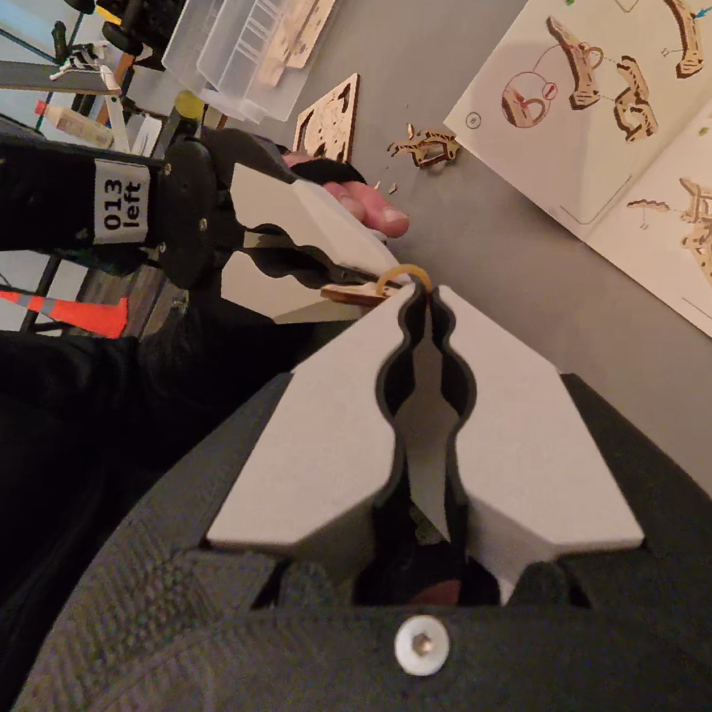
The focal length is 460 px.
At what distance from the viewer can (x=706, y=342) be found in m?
0.16

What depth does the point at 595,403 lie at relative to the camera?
82mm

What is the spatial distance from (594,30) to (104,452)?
1.256ft

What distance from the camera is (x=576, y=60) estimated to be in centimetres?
16.6

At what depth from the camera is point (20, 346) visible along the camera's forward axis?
377mm

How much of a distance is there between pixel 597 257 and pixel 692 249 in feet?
0.14

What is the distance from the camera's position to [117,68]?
1.67m

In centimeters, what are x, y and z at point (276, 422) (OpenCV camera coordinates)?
(-1.3, 1.2, 8.7)

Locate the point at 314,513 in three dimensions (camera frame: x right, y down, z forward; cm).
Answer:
(-0.5, 2.3, 7.0)

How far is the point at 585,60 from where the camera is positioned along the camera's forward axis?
16.6cm

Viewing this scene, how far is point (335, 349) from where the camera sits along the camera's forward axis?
104 millimetres

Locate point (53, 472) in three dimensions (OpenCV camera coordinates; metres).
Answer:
(-0.179, 0.069, 0.317)

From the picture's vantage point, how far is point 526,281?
227 mm

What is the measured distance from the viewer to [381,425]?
8.3 centimetres
